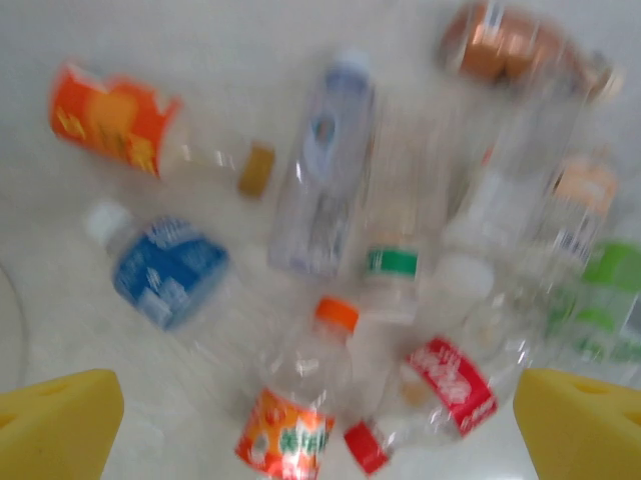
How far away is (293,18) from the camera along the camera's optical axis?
360mm

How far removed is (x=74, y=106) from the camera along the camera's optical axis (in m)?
0.255

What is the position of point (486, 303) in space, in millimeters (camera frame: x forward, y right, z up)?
(286, 125, -46)

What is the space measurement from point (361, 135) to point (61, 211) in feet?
0.769

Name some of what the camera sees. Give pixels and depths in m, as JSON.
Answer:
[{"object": "red-labelled bottle", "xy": [442, 389], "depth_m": 0.243}, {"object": "orange-capped bottle", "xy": [300, 400], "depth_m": 0.235}, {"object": "blue-labelled bottle", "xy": [165, 270], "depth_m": 0.237}]

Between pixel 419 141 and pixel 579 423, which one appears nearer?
pixel 579 423

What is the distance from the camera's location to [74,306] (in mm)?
284

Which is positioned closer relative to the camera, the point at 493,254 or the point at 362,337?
the point at 493,254

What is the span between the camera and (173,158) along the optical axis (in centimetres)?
29.3

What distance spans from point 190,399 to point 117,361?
59mm

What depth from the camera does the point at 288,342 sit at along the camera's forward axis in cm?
28.0

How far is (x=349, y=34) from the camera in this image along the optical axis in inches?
14.28

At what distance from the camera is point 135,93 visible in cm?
26.4

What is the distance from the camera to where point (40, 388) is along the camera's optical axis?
0.080m

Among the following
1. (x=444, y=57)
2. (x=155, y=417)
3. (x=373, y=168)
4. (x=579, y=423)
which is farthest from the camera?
(x=444, y=57)

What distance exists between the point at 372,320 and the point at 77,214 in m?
0.240

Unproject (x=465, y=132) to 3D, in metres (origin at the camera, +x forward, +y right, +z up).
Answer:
(0.353, 0.136, 0.098)

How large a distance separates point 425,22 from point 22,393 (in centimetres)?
41.7
